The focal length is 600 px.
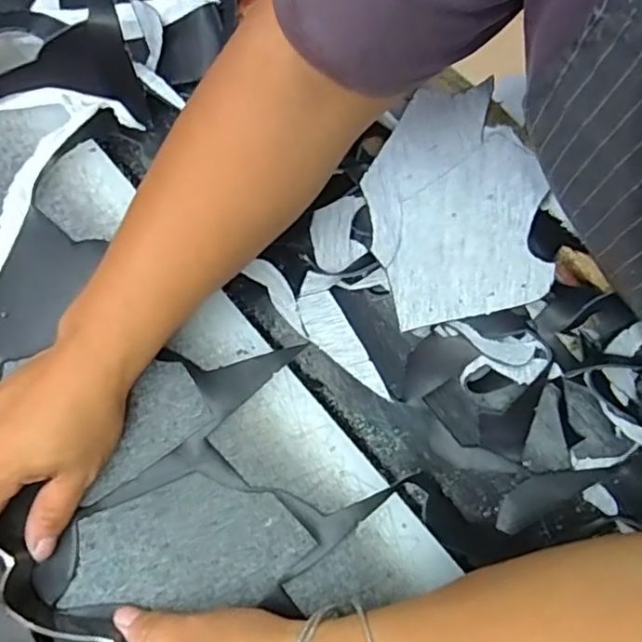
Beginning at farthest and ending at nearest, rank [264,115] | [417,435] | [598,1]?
1. [417,435]
2. [264,115]
3. [598,1]

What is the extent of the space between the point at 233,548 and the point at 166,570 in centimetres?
4.2

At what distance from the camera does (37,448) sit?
1.078 ft

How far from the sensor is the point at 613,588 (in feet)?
0.877

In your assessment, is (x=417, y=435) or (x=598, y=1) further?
(x=417, y=435)

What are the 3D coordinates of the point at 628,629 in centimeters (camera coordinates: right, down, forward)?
(13.1, 13.1, 25.5)

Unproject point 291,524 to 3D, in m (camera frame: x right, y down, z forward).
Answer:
(-0.018, 0.125, 0.367)

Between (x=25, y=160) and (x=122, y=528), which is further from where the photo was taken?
(x=25, y=160)

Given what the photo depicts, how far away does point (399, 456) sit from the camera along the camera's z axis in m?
0.406

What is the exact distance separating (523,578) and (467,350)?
0.495 ft

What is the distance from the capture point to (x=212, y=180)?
1.089 feet

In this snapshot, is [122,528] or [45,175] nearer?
[122,528]

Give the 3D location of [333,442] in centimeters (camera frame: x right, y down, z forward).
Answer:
(0.8, 7.7, 37.7)

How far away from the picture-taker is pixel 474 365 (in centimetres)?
39.4

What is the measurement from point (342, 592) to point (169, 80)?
0.389 m

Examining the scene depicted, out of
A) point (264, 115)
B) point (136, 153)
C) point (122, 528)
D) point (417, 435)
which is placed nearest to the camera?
point (264, 115)

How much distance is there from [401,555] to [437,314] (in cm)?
15.2

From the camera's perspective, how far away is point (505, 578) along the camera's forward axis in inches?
11.84

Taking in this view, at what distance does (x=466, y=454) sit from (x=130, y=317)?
234mm

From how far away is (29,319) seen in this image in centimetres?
40.3

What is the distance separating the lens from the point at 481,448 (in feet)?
1.318

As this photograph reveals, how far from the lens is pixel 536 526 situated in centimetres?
38.6

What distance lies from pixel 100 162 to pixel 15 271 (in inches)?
3.86
